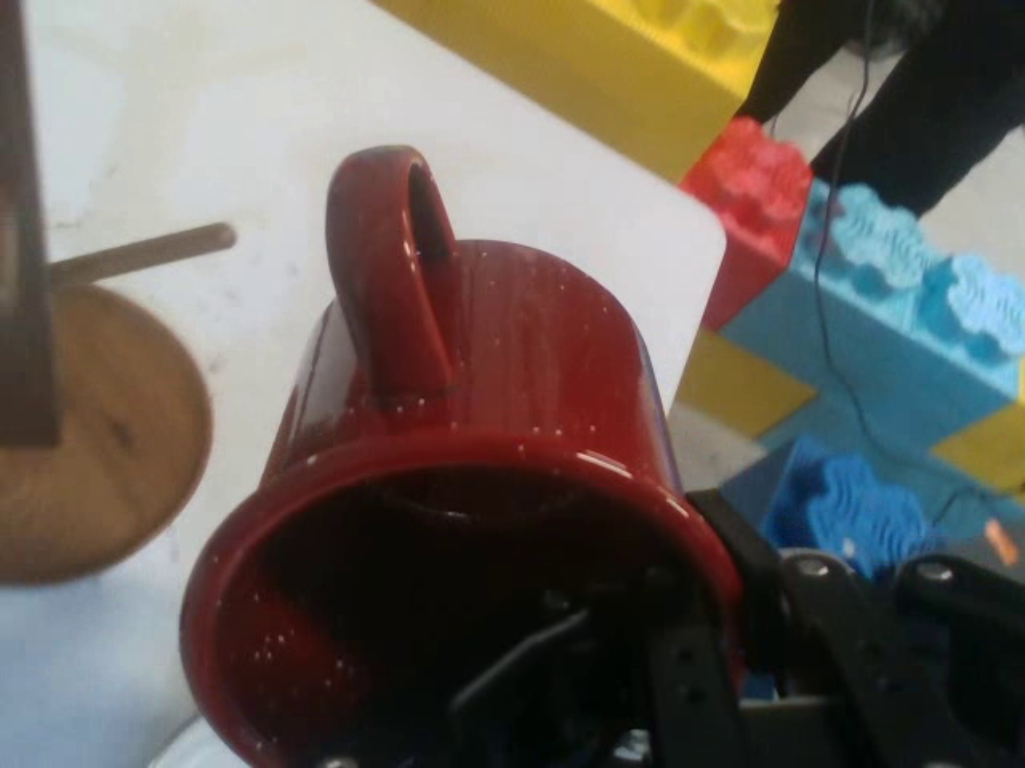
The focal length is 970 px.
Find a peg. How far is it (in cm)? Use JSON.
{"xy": [144, 252], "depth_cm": 32.6}
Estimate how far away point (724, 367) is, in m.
1.234
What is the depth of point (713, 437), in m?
1.336
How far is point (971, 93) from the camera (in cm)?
99.3
